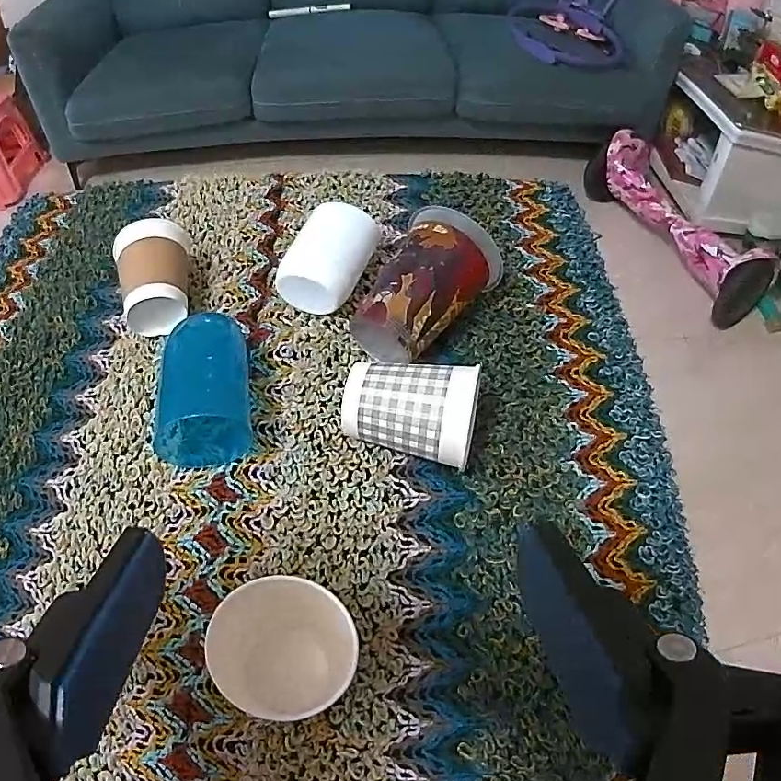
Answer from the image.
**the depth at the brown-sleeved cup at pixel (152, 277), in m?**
Its depth is about 0.420 meters.

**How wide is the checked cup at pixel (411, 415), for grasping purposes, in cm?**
Around 5.6 centimeters across.

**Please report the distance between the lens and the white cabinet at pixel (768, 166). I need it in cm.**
Around 119.7 centimeters.

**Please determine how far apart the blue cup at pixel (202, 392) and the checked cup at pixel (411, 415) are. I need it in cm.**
Around 13.1 centimeters.

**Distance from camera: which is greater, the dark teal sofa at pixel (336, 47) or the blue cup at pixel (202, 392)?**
The dark teal sofa is farther.

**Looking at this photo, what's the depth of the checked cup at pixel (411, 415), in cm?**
Roughly 34.3 centimeters from the viewpoint.

